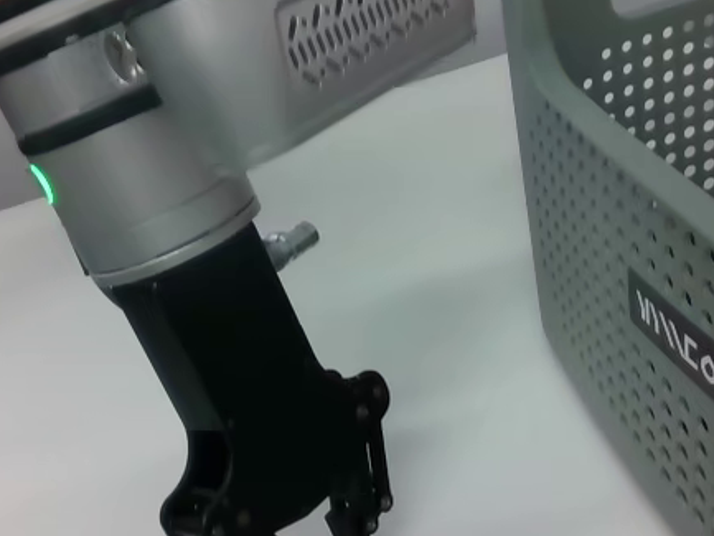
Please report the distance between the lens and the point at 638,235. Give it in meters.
0.309 m
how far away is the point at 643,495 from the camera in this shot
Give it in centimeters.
38.2 cm
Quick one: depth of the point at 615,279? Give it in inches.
13.3 in
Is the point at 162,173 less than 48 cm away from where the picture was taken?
yes
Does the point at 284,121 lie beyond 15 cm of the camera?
yes
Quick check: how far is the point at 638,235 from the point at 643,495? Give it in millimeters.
124 mm
